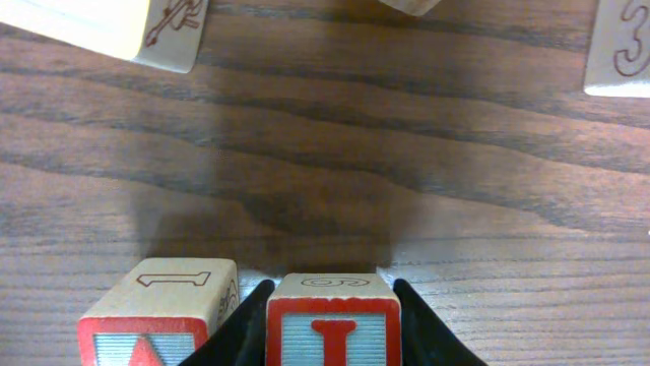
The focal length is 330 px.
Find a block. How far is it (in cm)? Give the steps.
Location: (332, 311)
Edge pixels: (267, 319), (399, 319)
Apparent span = 399 - 267 = 132 px
Physical span ~ 3.0 cm
Depth = focal length * physical span / apparent span = 330 * 3.0 / 132 = 7.5 cm
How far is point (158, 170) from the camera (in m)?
0.095
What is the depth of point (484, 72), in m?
0.094
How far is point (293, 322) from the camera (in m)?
0.074
